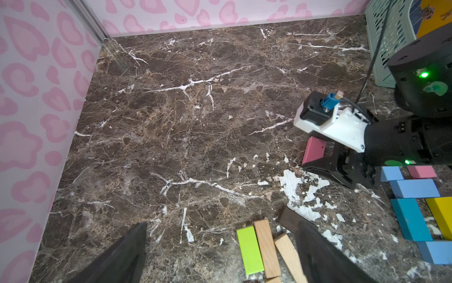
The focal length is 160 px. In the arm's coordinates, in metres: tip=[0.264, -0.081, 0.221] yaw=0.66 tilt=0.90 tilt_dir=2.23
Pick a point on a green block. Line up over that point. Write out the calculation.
Green block: pixel (253, 263)
Spot straight below the gripper: (221, 222)
Gap right in the picture ≈ 0.050 m
Gap up in the picture ≈ -0.055 m
Picture right, in the arm's axes = (cos(yaw), sin(yaw)) = (cos(0.66), sin(0.66)) = (0.790, 0.613)
Picture up, in the arm's axes = (-sin(yaw), cos(yaw)) = (-0.613, 0.790)
Move = gap right * picture right + gap up * picture up = 0.050 * (0.790, 0.613) + (-0.055) * (-0.613, 0.790) = (0.073, -0.013) m
Goal = tip + move = (0.264, -0.081) + (0.073, -0.013) = (0.337, -0.094) m
Distance to move = sqrt(0.073^2 + (-0.013)^2) = 0.074 m
Lined up before the move (within 0.02 m)? 0.074 >= 0.02, so no
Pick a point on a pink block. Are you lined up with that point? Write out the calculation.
Pink block: pixel (314, 151)
Spot straight below the gripper: (221, 222)
Gap right in the picture ≈ 0.175 m
Gap up in the picture ≈ 0.112 m
Picture right, in the arm's axes = (cos(yaw), sin(yaw)) = (cos(0.66), sin(0.66)) = (0.790, 0.613)
Picture up, in the arm's axes = (-sin(yaw), cos(yaw)) = (-0.613, 0.790)
Move = gap right * picture right + gap up * picture up = 0.175 * (0.790, 0.613) + 0.112 * (-0.613, 0.790) = (0.070, 0.196) m
Goal = tip + move = (0.264, -0.081) + (0.070, 0.196) = (0.334, 0.115) m
Distance to move = sqrt(0.070^2 + 0.196^2) = 0.208 m
Lined up (within 0.02 m)? 0.208 >= 0.02, so no
